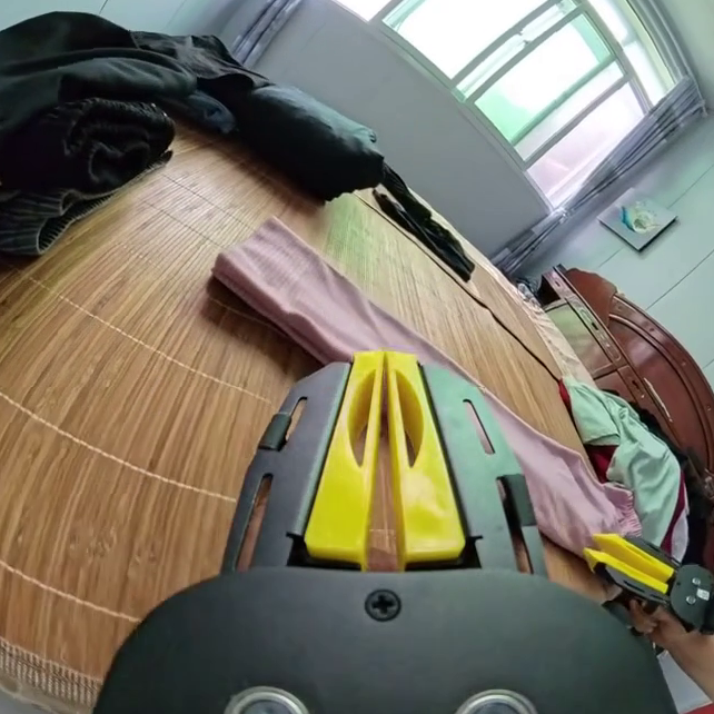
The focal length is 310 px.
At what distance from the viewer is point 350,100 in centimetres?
184.2

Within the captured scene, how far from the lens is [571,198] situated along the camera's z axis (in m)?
2.264

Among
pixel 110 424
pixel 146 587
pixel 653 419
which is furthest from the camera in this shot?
pixel 653 419

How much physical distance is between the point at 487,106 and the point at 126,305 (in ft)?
9.571

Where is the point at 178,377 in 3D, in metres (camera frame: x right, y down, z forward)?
(-0.146, 0.016, 0.234)

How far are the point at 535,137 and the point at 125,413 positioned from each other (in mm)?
3221

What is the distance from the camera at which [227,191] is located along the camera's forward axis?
44.3cm

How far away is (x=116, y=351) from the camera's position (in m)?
0.209

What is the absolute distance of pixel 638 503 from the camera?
1.944 feet

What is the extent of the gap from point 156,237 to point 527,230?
3.088 m

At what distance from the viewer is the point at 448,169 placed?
2.202 m

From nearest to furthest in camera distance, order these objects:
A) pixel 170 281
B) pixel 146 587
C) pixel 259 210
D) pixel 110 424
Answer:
pixel 146 587
pixel 110 424
pixel 170 281
pixel 259 210

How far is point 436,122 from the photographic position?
6.439 feet

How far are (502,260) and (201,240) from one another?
2897 millimetres

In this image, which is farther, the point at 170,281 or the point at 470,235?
the point at 470,235

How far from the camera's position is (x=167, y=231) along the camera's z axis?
31.5 centimetres

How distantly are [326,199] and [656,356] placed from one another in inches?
82.78

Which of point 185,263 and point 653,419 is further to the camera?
point 653,419

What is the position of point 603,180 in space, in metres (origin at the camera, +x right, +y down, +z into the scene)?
(2.237, -1.658, 2.052)

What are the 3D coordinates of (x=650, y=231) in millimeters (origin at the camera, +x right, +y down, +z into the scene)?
(2397, -1062, 1746)

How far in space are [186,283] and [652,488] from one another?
1.169 m

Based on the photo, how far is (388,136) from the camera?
2.025 metres

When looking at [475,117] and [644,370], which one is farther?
[475,117]
